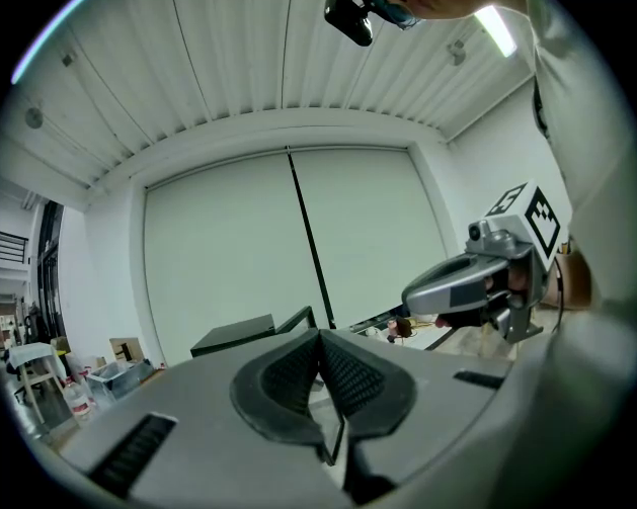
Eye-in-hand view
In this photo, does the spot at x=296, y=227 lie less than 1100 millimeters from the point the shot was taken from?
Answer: no
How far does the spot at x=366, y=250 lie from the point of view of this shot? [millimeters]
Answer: 1571 millimeters
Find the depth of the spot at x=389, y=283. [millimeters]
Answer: 1581 millimeters
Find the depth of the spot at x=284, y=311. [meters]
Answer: 1.348 meters
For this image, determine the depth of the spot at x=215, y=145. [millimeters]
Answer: 1159 millimeters
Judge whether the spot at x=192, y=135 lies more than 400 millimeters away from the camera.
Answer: yes
